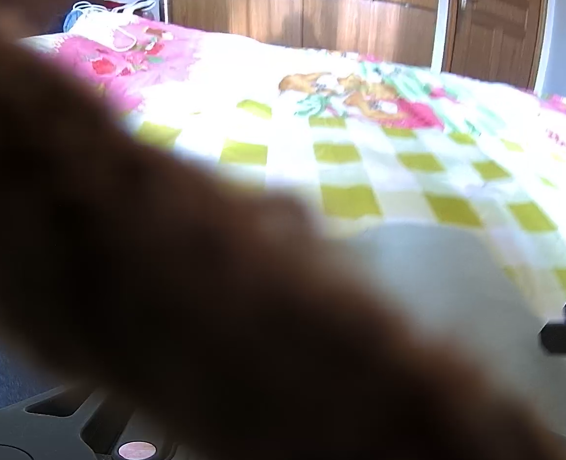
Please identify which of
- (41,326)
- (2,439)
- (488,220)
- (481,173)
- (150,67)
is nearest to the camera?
(2,439)

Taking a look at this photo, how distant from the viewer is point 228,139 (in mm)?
439

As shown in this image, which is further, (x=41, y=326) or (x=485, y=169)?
(x=485, y=169)

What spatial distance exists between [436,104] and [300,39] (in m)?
1.600

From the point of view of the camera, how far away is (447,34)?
2252 mm

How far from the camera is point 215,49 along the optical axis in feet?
3.069

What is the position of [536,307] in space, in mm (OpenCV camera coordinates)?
(199, 55, 230)

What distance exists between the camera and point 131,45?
34.51 inches

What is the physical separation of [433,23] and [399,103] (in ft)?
5.626

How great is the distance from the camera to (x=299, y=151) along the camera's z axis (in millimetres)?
427

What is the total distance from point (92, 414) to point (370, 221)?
0.924 ft

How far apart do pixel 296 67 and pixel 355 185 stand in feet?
1.813

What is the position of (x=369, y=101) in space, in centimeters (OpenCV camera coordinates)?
(16.2, -23.5, 63.1)

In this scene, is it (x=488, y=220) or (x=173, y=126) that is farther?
(x=173, y=126)

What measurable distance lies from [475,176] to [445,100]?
356 mm

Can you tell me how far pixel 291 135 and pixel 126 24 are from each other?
0.838 m

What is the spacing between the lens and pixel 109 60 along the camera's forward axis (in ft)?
2.159

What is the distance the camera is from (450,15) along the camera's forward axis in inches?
85.33

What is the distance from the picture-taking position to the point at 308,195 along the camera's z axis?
342 millimetres

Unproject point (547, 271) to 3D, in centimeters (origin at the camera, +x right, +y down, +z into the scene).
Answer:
(24.2, 3.2, 26.9)

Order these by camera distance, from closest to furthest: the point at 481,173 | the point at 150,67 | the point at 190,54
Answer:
the point at 481,173
the point at 150,67
the point at 190,54

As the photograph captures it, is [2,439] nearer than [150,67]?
Yes

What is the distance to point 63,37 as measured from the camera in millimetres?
601
